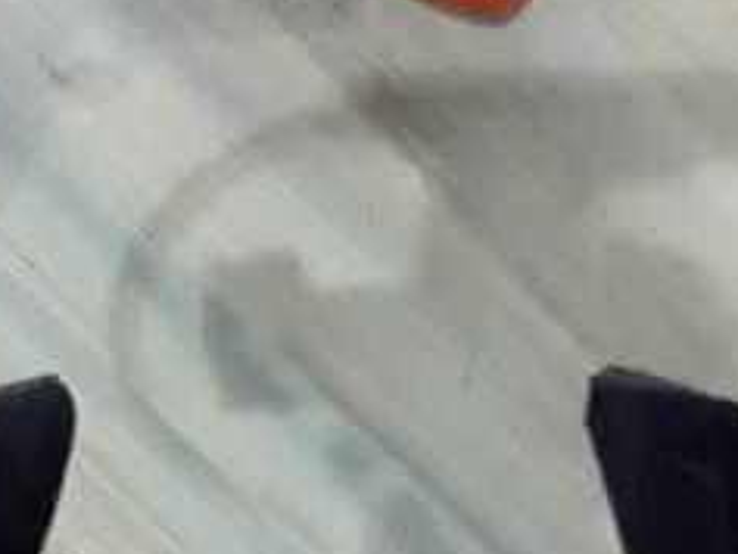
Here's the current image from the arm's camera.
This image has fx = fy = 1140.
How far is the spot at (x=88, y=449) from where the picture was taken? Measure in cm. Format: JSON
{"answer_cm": 47.2}
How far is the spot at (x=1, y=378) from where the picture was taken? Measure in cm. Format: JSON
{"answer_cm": 46.5}
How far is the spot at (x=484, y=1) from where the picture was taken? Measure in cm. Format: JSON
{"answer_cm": 36.8}
